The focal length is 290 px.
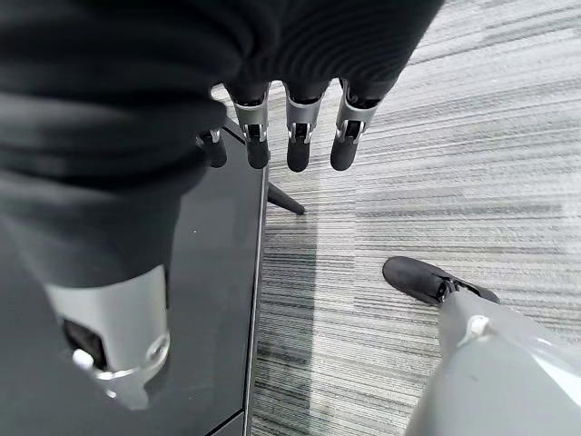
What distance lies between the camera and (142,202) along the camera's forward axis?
66 mm

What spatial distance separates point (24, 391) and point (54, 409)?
2.6cm

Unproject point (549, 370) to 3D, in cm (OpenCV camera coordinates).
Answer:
(15.6, 8.0, 16.4)

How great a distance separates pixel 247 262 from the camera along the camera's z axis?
1.327ft

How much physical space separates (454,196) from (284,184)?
1.170ft

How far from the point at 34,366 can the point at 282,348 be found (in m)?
0.500

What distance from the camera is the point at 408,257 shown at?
544 millimetres

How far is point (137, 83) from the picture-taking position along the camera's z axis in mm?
55

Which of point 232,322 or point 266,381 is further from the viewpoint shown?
point 266,381

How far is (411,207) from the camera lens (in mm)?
558

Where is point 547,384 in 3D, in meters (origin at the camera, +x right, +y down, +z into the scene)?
(0.147, 0.083, 0.154)

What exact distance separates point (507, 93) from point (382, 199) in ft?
0.916

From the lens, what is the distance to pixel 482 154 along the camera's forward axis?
1.702ft

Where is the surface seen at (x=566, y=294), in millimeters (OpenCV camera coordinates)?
(443, 97, 438)

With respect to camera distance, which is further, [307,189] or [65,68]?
[307,189]

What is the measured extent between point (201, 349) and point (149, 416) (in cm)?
7.7

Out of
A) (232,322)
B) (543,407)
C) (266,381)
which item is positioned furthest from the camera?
(266,381)

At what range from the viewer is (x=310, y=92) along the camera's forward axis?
9.9 cm

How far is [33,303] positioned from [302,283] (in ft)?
1.638

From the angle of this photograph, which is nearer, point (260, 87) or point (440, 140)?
point (260, 87)

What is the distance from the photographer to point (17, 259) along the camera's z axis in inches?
7.21

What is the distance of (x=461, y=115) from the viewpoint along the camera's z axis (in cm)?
54.5

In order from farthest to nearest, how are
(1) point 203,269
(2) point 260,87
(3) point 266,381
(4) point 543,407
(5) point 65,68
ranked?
(3) point 266,381 → (1) point 203,269 → (4) point 543,407 → (2) point 260,87 → (5) point 65,68
